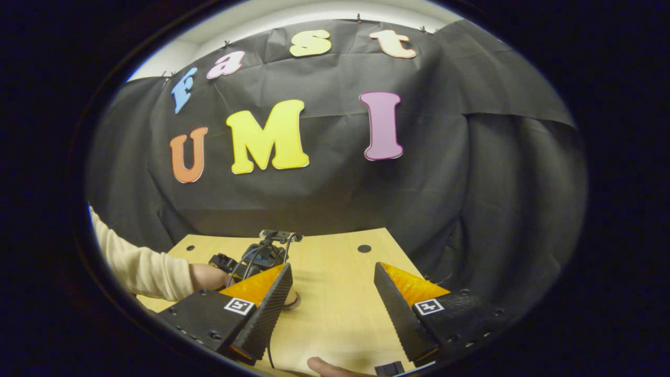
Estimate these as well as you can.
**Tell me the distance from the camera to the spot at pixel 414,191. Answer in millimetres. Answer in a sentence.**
From the viewpoint of this photo, the spot at pixel 414,191 is 669 mm away.

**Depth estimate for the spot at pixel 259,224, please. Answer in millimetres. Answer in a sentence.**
The range from the camera to the spot at pixel 259,224 is 700 mm.

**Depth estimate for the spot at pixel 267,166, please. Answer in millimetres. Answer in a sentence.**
The distance from the camera to the spot at pixel 267,166 is 641 mm.

